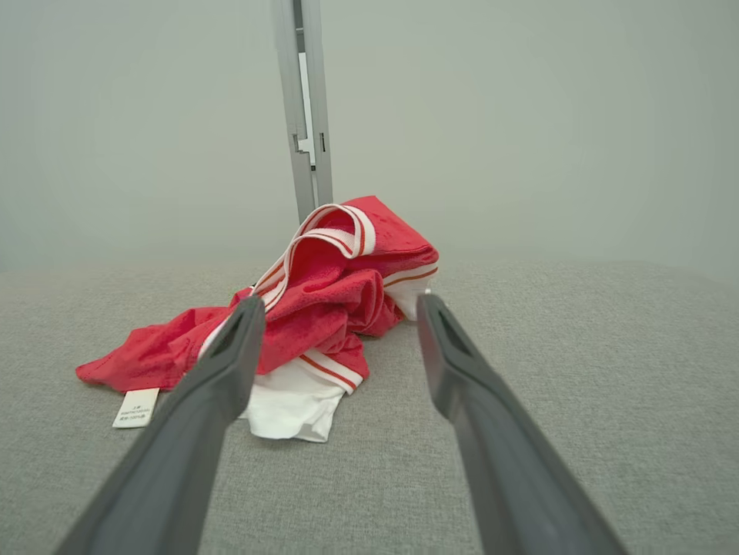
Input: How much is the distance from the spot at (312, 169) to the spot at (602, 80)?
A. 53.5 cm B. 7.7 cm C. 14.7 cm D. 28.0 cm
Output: A
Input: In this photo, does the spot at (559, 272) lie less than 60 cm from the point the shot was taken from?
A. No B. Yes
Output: B
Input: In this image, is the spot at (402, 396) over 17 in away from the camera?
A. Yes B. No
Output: B
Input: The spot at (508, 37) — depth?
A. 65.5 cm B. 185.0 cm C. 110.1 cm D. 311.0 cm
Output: A
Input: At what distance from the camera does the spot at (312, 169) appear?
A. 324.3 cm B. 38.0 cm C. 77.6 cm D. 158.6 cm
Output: C
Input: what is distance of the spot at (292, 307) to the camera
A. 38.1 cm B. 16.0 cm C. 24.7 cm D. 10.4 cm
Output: C
